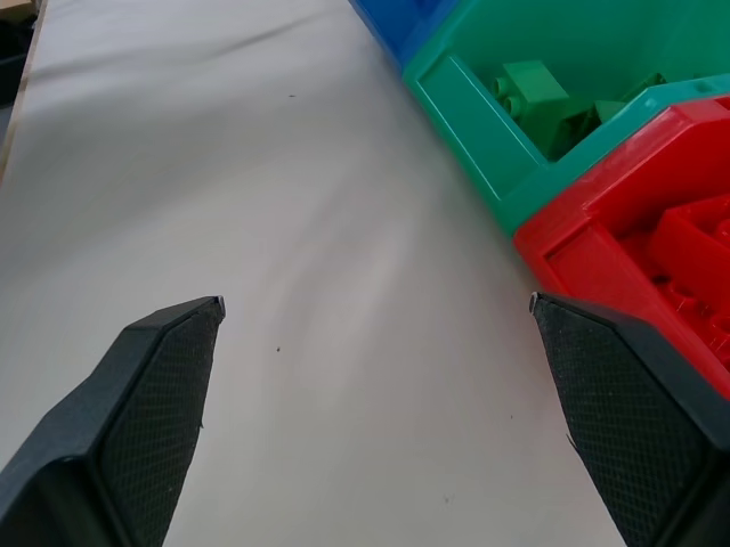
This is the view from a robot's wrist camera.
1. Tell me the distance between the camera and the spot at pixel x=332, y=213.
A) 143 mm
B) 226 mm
B
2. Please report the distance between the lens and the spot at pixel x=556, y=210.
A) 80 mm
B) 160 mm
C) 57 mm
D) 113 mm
B
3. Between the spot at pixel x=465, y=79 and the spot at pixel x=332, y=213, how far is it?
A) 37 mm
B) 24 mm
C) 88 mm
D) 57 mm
C
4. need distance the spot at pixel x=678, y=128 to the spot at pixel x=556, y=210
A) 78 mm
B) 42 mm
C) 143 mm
B
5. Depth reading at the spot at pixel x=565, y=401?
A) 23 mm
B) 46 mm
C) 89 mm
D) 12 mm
C
